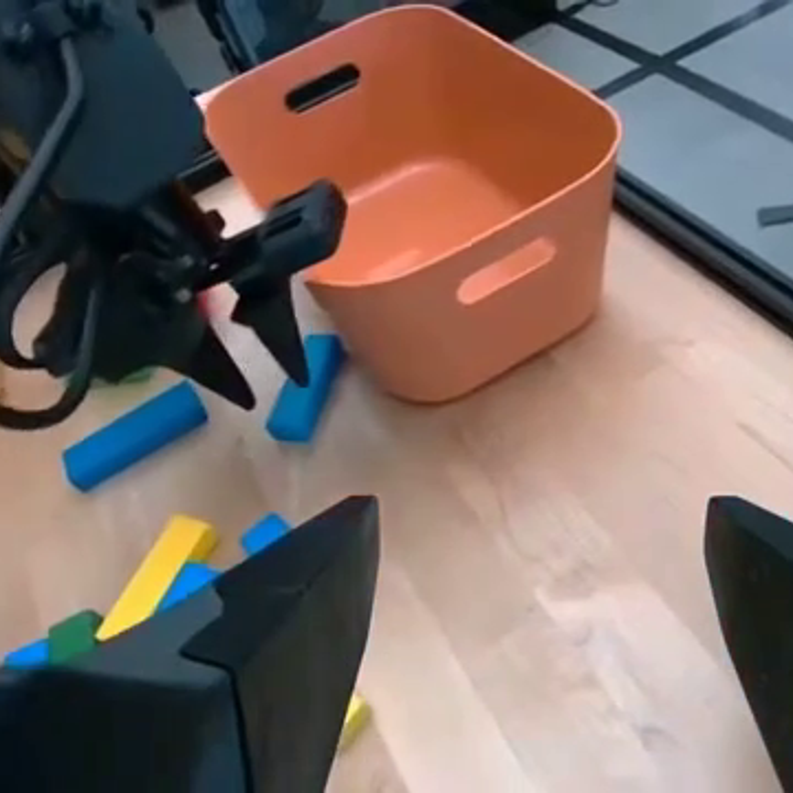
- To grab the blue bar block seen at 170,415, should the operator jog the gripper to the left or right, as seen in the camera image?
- Left
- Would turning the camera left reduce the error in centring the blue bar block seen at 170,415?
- Yes
